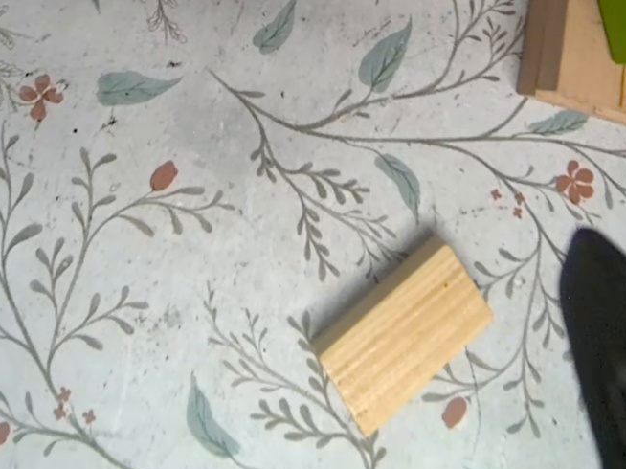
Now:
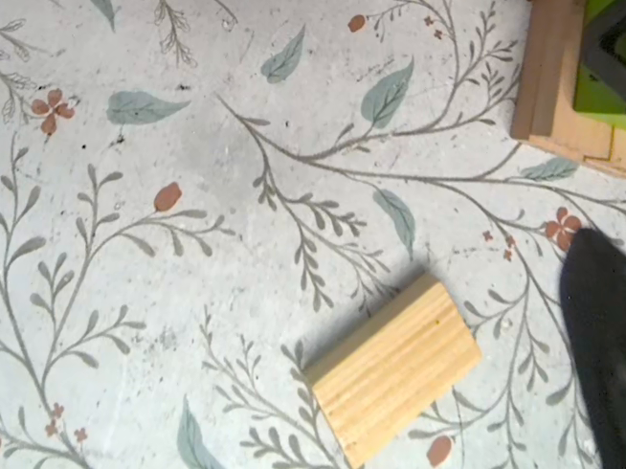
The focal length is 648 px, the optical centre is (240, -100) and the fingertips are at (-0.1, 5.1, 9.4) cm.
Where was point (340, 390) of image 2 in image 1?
[349, 358]
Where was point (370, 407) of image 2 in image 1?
[380, 374]
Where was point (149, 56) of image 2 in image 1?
[137, 35]
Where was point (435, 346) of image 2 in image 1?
[445, 309]
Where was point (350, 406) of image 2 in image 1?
[359, 374]
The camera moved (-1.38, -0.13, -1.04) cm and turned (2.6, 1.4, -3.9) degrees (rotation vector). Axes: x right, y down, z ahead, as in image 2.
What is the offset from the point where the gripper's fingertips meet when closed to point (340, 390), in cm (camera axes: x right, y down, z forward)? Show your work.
In image 1: (349, 358)
Lens distortion: small
Corrected for the turn = (349, 358) rotated by (-2.6, -1.4, 3.9) degrees = (303, 408)
Parallax in x = 303 − 340 = -37 px
Pixels from centre = 303 − 240 = 63 px
Depth = (focal length × move right − pixels from centre × move ahead) ÷ parallax = (648 × (-1.38) − 63 × (-1.04)) ÷ (-37) = (-894.24 − (-65.52)) ÷ (-37) = -828.72 ÷ (-37) = 22.4 cm
Right of the camera ≈ 3.4 cm
Down from the camera ≈ 15.9 cm
Offset = (right, down, depth) − fingertips = (3.4, 15.9, 22.4) − (-0.1, 5.1, 9.4) = (3.5, 10.8, 13.0) cm
Between the fingers? no
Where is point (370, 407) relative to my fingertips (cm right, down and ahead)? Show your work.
In image 1: (380, 374)
Lens distortion: small
Corrected for the turn = (380, 374) rotated by (-2.6, -1.4, 3.9) degrees = (334, 427)
Parallax in x = 334 − 370 = -36 px
Pixels from centre = 334 − 240 = 94 px
Depth = (focal length × move right − pixels from centre × move ahead) ÷ parallax = (648 × (-1.38) − 94 × (-1.04)) ÷ (-36) = (-894.24 − (-97.76)) ÷ (-36) = -796.48 ÷ (-36) = 22.1 cm
Right of the camera ≈ 4.4 cm
Down from the camera ≈ 16.2 cm
Offset = (right, down, depth) − fingertips = (4.4, 16.2, 22.1) − (-0.1, 5.1, 9.4) = (4.5, 11.1, 12.7) cm
Between the fingers? no
